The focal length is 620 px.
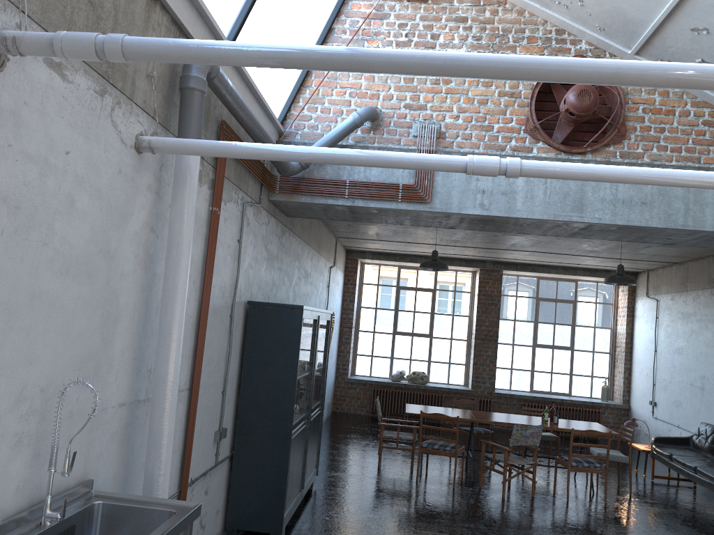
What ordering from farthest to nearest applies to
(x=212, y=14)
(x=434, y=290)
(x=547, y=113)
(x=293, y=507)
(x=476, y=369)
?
(x=434, y=290) → (x=476, y=369) → (x=547, y=113) → (x=293, y=507) → (x=212, y=14)

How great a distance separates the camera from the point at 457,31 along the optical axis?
6870mm

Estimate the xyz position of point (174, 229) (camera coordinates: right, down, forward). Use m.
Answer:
(-1.10, -0.23, 3.74)

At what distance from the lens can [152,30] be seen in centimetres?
365

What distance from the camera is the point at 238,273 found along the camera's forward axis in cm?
573

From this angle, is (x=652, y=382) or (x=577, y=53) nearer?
(x=577, y=53)

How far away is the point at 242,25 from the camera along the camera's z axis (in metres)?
4.96

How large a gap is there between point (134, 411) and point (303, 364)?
9.38 feet

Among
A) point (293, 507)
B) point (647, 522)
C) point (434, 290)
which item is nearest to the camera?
point (293, 507)

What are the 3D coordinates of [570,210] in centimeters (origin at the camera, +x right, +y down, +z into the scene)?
(223, -60, 648)

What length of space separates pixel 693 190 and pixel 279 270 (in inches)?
185

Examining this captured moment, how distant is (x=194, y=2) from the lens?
4.12 m

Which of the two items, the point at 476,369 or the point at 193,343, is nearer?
the point at 193,343

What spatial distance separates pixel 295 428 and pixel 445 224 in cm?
292

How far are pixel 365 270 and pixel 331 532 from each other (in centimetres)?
979

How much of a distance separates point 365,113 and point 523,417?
19.2 ft

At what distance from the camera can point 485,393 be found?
14493mm

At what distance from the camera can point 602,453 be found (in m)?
9.24

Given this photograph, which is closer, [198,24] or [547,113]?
[198,24]

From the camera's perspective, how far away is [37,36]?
228cm

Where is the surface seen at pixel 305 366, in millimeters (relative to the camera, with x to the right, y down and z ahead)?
(-561, 1072, 6672)

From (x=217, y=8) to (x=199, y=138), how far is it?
1.37 m

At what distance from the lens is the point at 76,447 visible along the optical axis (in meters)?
3.17
